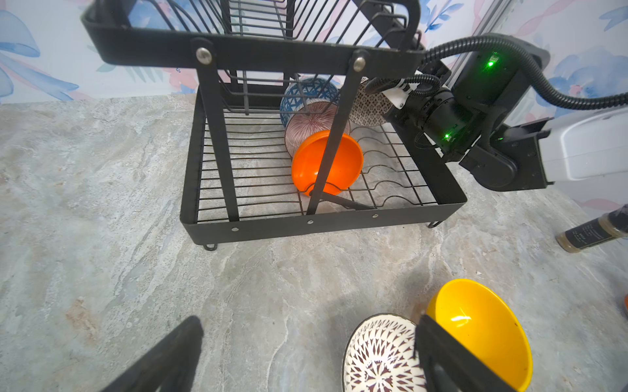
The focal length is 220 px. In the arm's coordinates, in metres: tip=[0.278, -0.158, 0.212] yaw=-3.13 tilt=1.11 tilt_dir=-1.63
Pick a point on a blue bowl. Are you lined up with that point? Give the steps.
Blue bowl: at (321, 90)
Going straight down, the gripper lands at: (280, 359)
Error right in the picture ≈ 0.038 m
Error up in the picture ≈ 0.338 m
Picture right, in the arm's axes = (cos(yaw), sin(yaw)) = (cos(-3.13), sin(-3.13)) = (-1.000, -0.012)
Picture up, in the arm's axes = (-sin(yaw), cos(yaw)) = (0.012, -1.000)
Move = error right · picture right + error up · picture up = 0.038 · (-1.000, -0.012) + 0.338 · (0.012, -1.000) = (-0.034, -0.338) m
New position = tip + move = (0.278, -0.158) + (-0.034, -0.338) = (0.244, -0.496) m
Distance to move = √((-0.034)² + (-0.338)²) = 0.340 m
Lined up (within 0.02 m)? 0.340 ≥ 0.02, so no
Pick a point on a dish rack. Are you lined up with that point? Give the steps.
Dish rack: at (253, 45)
Going straight down, the gripper lands at: (280, 359)
Error right in the picture ≈ -0.039 m
Error up in the picture ≈ 0.129 m
Picture right, in the arm's axes = (cos(yaw), sin(yaw)) = (cos(-3.13), sin(-3.13)) = (-1.000, -0.012)
Picture up, in the arm's axes = (-sin(yaw), cos(yaw)) = (0.012, -1.000)
Move = error right · picture right + error up · picture up = -0.039 · (-1.000, -0.012) + 0.129 · (0.012, -1.000) = (0.041, -0.129) m
New position = tip + move = (0.278, -0.158) + (0.041, -0.129) = (0.319, -0.287) m
Distance to move = √(0.041² + (-0.129)²) = 0.135 m
Lined up (within 0.02 m)? 0.135 ≥ 0.02, so no
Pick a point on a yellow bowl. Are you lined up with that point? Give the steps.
Yellow bowl: at (467, 309)
Going straight down, the gripper lands at: (280, 359)
Error right in the picture ≈ 0.245 m
Error up in the picture ≈ 0.048 m
Picture right, in the arm's axes = (cos(yaw), sin(yaw)) = (cos(-3.13), sin(-3.13)) = (-1.000, -0.012)
Picture up, in the arm's axes = (-sin(yaw), cos(yaw)) = (0.012, -1.000)
Move = error right · picture right + error up · picture up = 0.245 · (-1.000, -0.012) + 0.048 · (0.012, -1.000) = (-0.244, -0.051) m
New position = tip + move = (0.278, -0.158) + (-0.244, -0.051) = (0.034, -0.209) m
Distance to move = √((-0.244)² + (-0.051)²) = 0.249 m
Lined up (within 0.02 m)? 0.249 ≥ 0.02, so no
